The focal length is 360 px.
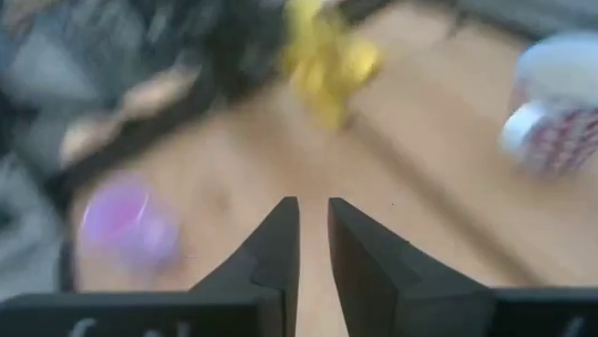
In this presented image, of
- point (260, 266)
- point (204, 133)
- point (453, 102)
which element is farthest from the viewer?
point (204, 133)

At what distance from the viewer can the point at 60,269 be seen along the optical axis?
501mm

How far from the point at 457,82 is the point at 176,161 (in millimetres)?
442

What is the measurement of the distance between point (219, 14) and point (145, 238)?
0.891ft

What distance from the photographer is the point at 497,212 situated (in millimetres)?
351

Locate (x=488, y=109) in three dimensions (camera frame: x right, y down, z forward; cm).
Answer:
(23.3, -7.3, 44.4)

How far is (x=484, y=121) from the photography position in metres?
0.432

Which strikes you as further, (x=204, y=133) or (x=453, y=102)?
(x=204, y=133)

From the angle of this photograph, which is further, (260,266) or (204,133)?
(204,133)

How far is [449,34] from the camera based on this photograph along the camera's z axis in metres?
0.561

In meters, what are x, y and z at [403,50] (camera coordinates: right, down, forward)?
(0.167, -0.189, 0.573)

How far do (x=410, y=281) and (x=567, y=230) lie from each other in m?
0.345

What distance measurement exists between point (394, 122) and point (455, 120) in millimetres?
72

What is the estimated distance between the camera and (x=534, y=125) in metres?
0.294

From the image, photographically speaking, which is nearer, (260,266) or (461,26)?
(260,266)

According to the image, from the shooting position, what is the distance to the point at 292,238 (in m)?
0.078

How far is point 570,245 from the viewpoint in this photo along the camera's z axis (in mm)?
317

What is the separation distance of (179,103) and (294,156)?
0.823 feet

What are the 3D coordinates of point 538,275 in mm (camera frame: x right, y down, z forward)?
(201, 89, 309)

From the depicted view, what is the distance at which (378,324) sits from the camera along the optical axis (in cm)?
6.8

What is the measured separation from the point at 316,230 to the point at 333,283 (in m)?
0.071

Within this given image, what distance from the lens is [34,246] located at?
1.769 ft

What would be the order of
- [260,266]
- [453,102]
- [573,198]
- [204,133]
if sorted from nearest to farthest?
1. [260,266]
2. [573,198]
3. [453,102]
4. [204,133]
